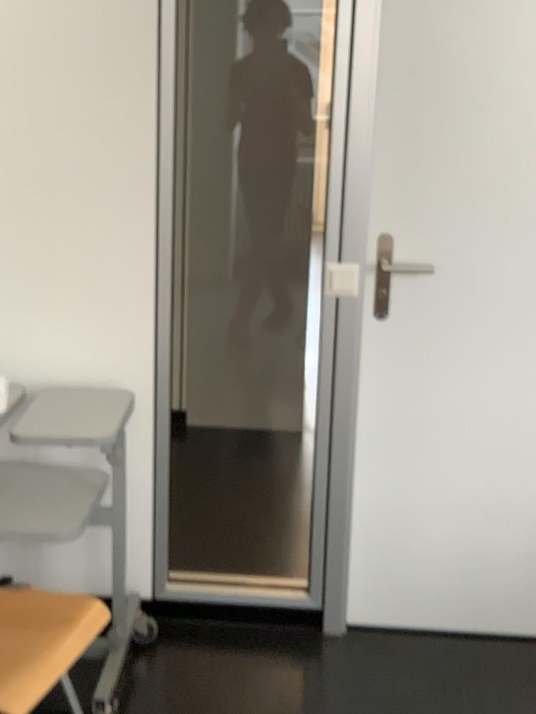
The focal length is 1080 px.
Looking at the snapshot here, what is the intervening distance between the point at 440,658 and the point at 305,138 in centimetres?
209

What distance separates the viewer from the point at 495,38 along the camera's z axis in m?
2.64

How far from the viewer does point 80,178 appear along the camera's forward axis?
2712 mm

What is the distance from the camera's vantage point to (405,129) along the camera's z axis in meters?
2.71

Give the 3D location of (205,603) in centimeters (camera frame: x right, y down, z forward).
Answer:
(-18, 70, 310)

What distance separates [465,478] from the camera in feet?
9.75

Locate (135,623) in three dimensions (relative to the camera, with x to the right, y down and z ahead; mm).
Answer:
(-336, 673, 2748)

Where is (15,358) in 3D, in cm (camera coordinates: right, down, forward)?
(-68, 1, 285)

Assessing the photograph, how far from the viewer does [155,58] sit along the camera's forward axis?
2.60 metres

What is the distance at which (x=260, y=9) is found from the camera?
410 cm

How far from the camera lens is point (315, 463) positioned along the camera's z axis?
2925 mm

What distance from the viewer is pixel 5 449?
2608 millimetres

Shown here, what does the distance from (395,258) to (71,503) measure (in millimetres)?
1035

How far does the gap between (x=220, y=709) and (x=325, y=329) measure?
98 cm

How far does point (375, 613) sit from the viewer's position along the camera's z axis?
310 cm
